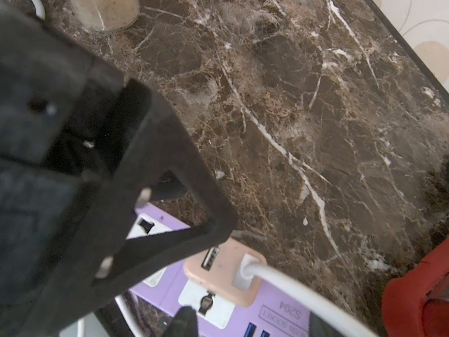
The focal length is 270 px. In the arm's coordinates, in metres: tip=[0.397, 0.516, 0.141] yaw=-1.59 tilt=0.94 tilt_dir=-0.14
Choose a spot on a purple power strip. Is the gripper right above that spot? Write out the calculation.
Purple power strip: pixel (274, 320)
Spot straight below the gripper: (231, 313)
Offset right in the picture ≈ 0.028 m
Offset up in the picture ≈ -0.003 m
Picture right, in the arm's axes = (cos(yaw), sin(yaw)) = (cos(-1.59), sin(-1.59)) = (-0.019, -1.000)
Picture up, in the arm's axes = (-sin(yaw), cos(yaw)) = (1.000, -0.019)
Move = offset right * picture right + offset up * picture up = 0.028 * (-0.019, -1.000) + (-0.003) * (1.000, -0.019) = (-0.004, -0.028) m
Goal = tip + move = (0.397, 0.516) + (-0.004, -0.028) = (0.393, 0.488) m
Distance to move = sqrt((-0.004)^2 + (-0.028)^2) = 0.028 m
Lined up (within 0.02 m)? 0.028 >= 0.02, so no
